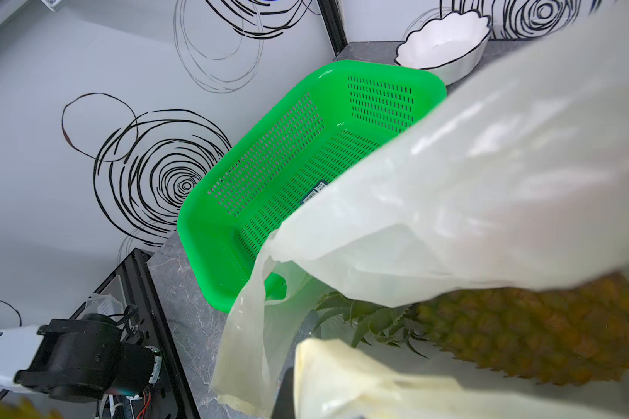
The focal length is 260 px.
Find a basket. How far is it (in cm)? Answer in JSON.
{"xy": [358, 102], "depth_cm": 44.3}
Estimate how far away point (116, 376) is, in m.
0.341
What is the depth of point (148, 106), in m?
0.527
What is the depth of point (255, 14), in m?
0.573
